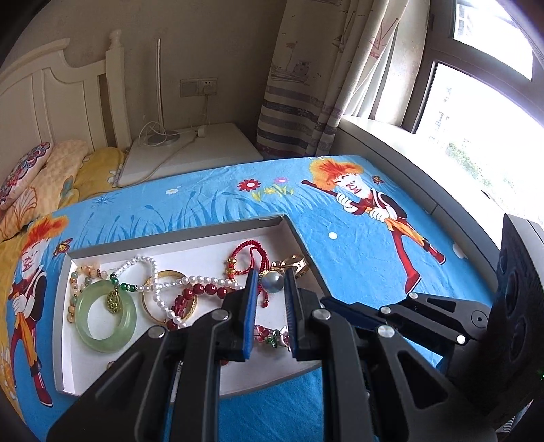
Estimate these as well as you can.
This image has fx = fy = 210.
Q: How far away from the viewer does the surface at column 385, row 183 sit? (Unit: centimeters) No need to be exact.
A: about 43 centimeters
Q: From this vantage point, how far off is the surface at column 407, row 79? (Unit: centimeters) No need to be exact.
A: about 55 centimeters
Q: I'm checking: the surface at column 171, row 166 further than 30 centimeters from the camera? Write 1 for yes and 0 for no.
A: 1
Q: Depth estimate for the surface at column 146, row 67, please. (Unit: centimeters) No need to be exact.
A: about 59 centimeters
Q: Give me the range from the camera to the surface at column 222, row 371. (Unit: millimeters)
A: about 147 millimeters
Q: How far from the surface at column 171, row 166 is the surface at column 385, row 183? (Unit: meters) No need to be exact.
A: about 0.63 meters
